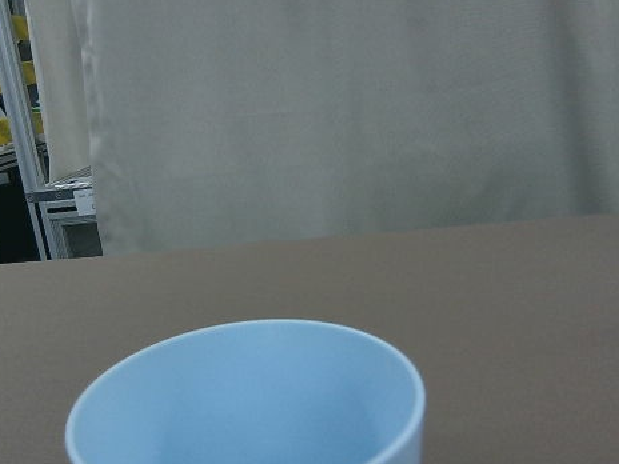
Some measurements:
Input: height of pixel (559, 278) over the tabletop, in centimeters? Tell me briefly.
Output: It's 0.0 cm up.
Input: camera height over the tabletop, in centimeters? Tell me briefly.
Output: It's 19.9 cm up.
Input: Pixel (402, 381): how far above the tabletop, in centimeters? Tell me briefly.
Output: It's 10.0 cm up.
